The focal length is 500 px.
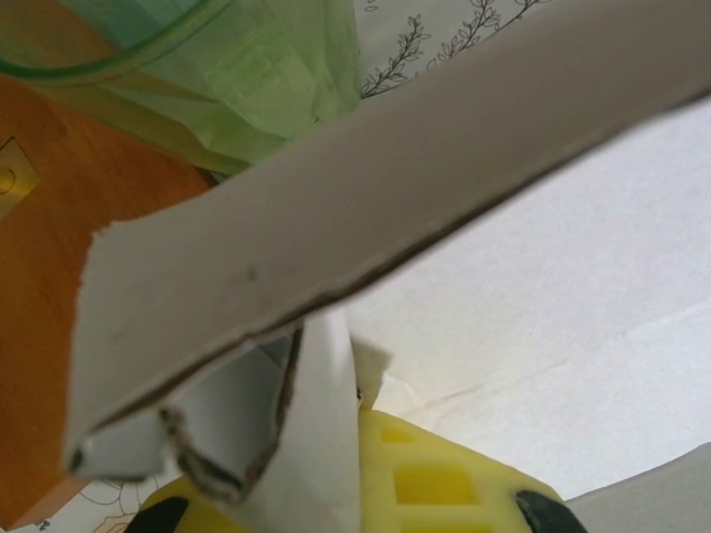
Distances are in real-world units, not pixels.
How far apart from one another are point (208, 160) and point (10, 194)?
0.319 feet

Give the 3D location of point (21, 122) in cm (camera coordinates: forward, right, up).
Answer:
(18.3, -12.7, 5.5)

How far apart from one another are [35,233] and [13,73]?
102 millimetres

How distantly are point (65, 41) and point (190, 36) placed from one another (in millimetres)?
63

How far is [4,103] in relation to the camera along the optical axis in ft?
0.612

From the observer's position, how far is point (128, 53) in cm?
8.1

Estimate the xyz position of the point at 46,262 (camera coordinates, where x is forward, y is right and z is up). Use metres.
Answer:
(0.168, -0.107, 0.002)

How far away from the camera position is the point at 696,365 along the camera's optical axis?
0.400 feet

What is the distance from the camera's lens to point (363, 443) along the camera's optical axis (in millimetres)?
76

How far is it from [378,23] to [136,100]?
0.110 metres

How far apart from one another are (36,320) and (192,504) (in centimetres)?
13.6

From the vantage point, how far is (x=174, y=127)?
0.108 m

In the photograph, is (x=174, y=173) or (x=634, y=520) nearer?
(x=634, y=520)

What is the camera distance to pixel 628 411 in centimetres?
12.4

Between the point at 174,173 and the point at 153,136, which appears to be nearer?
the point at 153,136

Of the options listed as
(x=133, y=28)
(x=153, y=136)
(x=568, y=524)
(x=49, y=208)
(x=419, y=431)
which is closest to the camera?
(x=568, y=524)

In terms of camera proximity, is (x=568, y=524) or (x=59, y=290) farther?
(x=59, y=290)

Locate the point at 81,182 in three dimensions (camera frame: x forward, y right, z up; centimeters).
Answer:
(17.1, -9.6, 2.9)

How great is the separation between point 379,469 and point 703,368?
0.317 feet

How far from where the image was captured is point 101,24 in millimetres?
139

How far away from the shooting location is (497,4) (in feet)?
0.541

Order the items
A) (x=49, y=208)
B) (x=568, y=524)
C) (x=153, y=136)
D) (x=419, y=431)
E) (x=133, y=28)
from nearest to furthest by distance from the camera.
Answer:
(x=568, y=524) → (x=419, y=431) → (x=153, y=136) → (x=133, y=28) → (x=49, y=208)

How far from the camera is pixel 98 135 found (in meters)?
0.173
